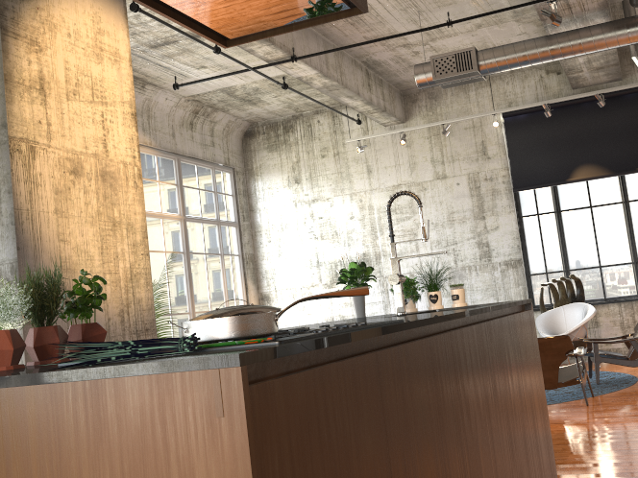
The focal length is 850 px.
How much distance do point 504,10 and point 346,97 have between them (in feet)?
12.8

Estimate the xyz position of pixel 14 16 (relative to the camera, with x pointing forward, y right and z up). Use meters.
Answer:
(5.50, -2.00, 1.46)

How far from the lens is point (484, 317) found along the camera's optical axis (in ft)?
14.5

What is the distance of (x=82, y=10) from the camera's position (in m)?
6.22

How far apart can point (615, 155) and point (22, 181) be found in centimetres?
1156

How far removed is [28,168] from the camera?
543 cm

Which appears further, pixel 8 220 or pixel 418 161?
pixel 418 161

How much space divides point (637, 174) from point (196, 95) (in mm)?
7614

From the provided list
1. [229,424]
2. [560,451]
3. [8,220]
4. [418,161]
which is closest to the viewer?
[229,424]

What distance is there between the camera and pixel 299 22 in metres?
3.55

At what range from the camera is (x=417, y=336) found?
10.4ft

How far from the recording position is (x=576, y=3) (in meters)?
10.3

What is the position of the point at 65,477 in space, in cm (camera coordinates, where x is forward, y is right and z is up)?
(187, -56, -52)

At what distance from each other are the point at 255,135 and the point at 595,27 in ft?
26.2

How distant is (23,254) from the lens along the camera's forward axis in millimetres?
5278

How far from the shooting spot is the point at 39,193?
550cm

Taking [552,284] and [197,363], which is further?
[552,284]

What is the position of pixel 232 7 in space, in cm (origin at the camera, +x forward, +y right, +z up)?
(325, -33, 89)

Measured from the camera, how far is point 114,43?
21.6 feet

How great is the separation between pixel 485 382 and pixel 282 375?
2.15 metres

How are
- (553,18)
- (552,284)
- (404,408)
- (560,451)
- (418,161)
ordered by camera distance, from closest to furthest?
(404,408), (560,451), (553,18), (552,284), (418,161)

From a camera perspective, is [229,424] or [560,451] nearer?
[229,424]

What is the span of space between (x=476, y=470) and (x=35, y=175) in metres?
3.45
